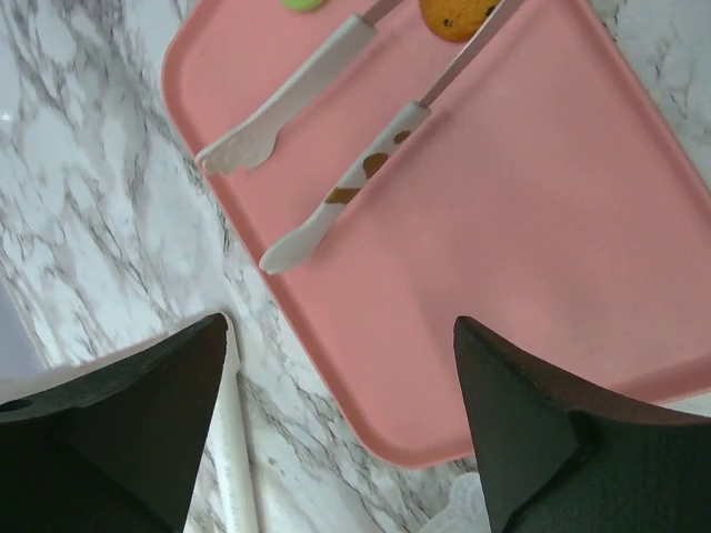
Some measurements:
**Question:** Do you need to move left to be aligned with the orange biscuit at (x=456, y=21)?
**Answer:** no

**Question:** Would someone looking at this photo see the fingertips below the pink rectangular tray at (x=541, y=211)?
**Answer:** yes

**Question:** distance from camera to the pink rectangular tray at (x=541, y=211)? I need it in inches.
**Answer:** about 8.0 in

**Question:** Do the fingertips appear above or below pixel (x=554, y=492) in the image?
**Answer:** above

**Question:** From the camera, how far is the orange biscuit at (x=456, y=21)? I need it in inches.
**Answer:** about 7.7 in

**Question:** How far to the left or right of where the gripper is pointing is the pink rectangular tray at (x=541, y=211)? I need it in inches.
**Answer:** right by 3.7 in

